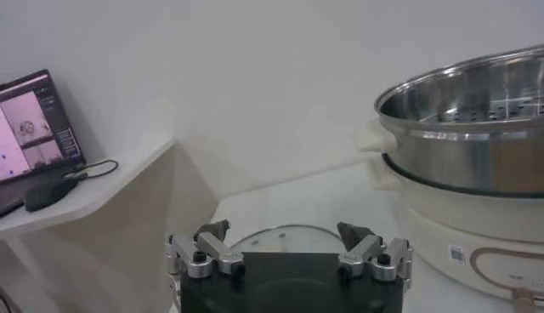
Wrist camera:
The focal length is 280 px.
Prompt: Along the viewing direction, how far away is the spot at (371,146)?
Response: 13.5 inches

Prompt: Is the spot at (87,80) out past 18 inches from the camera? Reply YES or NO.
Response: YES

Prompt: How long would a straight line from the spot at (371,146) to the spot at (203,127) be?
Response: 19.6 inches

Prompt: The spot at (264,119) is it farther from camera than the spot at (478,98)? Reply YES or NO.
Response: YES

